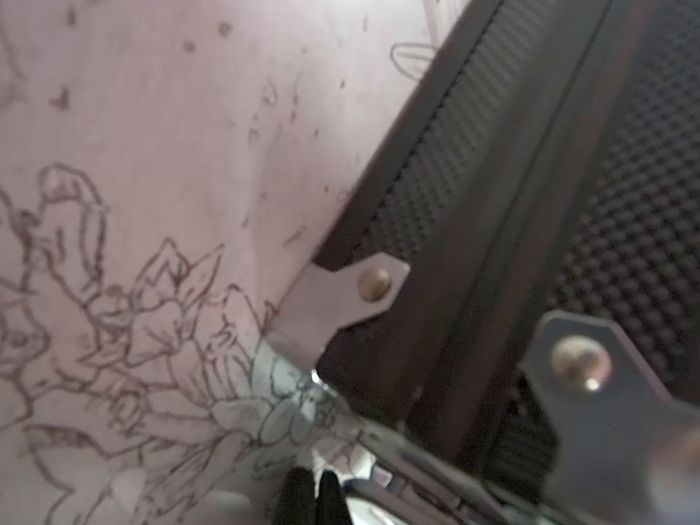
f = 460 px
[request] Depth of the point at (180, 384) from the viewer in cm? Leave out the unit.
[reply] 7.0
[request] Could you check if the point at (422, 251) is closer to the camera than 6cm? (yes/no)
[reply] No.
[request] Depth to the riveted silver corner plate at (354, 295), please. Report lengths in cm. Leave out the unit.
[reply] 7.6
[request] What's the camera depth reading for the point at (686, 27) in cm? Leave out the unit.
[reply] 7.9
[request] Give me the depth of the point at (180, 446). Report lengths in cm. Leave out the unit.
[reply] 7.3
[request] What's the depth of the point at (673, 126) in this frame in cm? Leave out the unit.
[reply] 7.0
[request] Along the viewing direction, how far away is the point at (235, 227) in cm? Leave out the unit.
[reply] 7.1
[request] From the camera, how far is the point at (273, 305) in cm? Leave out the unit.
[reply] 8.1
